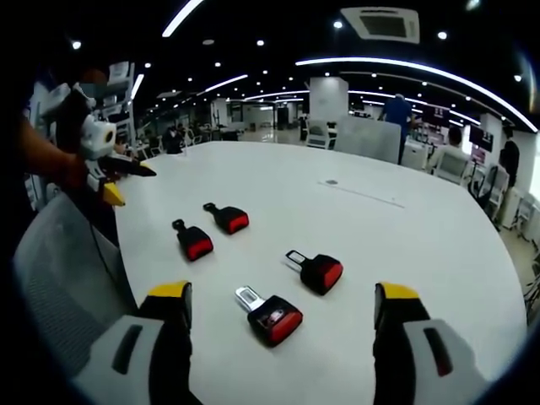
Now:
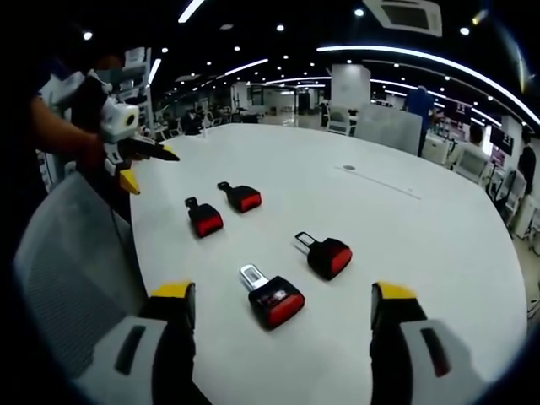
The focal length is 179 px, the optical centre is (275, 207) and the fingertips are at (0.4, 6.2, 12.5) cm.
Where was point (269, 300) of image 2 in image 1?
[269, 320]
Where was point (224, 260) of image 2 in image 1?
[217, 282]
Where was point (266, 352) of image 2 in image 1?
[269, 368]
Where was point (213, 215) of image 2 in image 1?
[202, 238]
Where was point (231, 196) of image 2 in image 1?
[218, 217]
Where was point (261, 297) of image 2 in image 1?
[261, 317]
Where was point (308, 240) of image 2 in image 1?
[299, 258]
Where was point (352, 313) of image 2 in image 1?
[348, 324]
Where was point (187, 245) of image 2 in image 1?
[178, 269]
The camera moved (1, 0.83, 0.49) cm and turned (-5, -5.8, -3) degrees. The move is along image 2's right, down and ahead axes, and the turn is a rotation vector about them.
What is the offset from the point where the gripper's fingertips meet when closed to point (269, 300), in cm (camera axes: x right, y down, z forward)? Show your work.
In image 1: (269, 320)
Lens distortion: too large to triangulate
Depth by eye ~ 16.6 cm
Right of the camera ~ -0.6 cm
Down from the camera ~ 9.7 cm
Offset = (right, down, depth) - fingertips = (-0.6, 9.7, 16.6) - (0.4, 6.2, 12.5) = (-1.0, 3.5, 4.1) cm
Would closing now pinch that exact spot? no
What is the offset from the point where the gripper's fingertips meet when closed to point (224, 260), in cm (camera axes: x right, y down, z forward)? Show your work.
In image 1: (217, 282)
Lens distortion: too large to triangulate
Depth by eye ~ 24.5 cm
Right of the camera ~ -7.6 cm
Down from the camera ~ 7.8 cm
Offset = (right, down, depth) - fingertips = (-7.6, 7.8, 24.5) - (0.4, 6.2, 12.5) = (-8.0, 1.6, 12.0) cm
Would closing now pinch that exact spot? no
